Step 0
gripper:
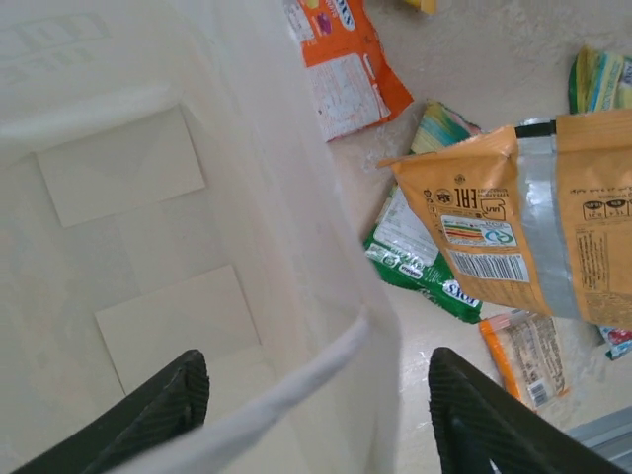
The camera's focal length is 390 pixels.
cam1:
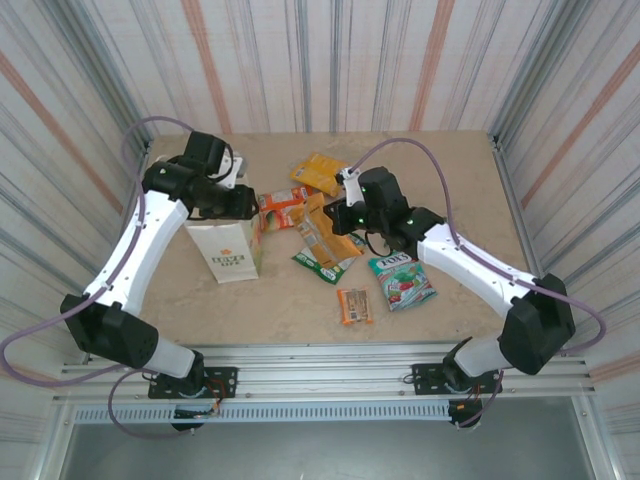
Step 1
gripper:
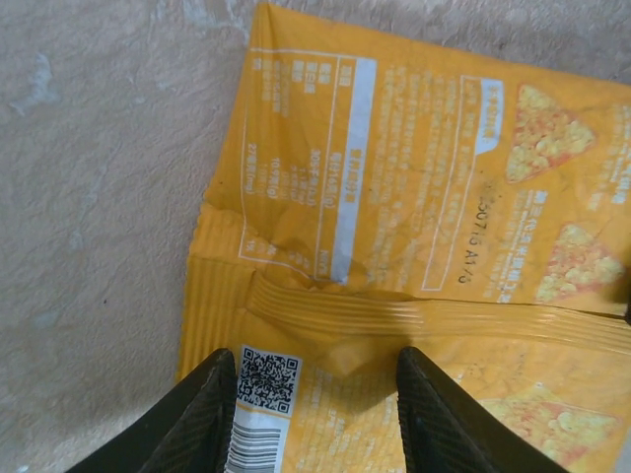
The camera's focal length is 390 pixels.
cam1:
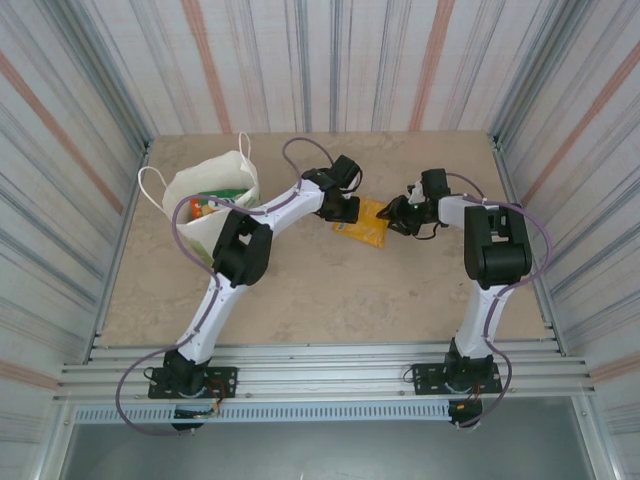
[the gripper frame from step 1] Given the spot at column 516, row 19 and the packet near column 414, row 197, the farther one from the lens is the spot at column 516, row 19.
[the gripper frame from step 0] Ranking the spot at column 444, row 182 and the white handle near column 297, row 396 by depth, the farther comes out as the white handle near column 297, row 396.
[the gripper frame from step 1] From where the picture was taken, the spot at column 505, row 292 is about 0.093 meters away.
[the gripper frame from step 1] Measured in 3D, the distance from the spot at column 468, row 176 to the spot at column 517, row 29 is 0.059 meters.
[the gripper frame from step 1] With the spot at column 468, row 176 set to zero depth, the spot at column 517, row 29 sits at 0.026 meters.
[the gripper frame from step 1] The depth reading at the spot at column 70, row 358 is 0.089 meters.
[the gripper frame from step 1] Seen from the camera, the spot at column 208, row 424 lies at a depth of 0.078 meters.
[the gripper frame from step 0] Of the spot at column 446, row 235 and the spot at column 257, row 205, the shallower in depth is the spot at column 446, row 235.
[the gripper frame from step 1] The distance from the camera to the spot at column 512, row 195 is 0.086 meters.
